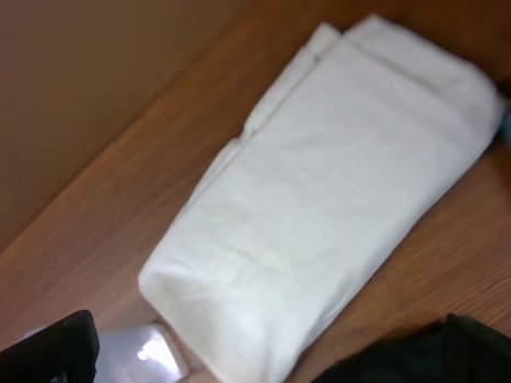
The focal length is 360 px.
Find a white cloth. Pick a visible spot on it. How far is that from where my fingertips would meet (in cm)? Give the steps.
Where the fingertips would meet: at (276, 329), depth ~ 9.5 cm
White cloth: at (371, 126), depth ~ 30.4 cm
Ahead = object depth - fingertip depth = 30.4 - 9.5 = 20.9 cm
Right of the fingertips ~ 7.9 cm
Down from the fingertips ~ -9.5 cm
Total distance = sqrt(ahead**2 + right**2 + down**2) = sqrt(20.9**2 + 7.9**2 + (-9.5)**2) = 24.3 cm
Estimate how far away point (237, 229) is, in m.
0.322
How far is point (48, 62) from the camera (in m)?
0.310
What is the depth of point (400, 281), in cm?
31.2
